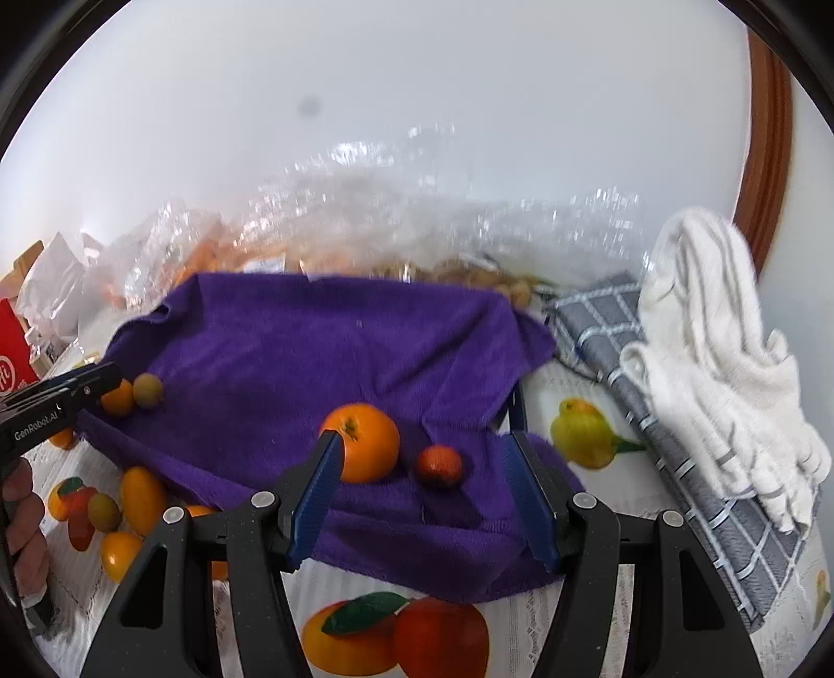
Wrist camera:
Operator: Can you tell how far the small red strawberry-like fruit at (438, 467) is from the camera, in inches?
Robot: 6.0 inches.
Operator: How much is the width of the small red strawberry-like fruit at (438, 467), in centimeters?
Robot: 2.5 centimeters.
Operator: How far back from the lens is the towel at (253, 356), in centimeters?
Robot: 23.4 centimeters.
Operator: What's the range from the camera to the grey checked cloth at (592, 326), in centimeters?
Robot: 23.6 centimeters.
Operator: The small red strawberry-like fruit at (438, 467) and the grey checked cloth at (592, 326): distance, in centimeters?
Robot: 17.3 centimeters.
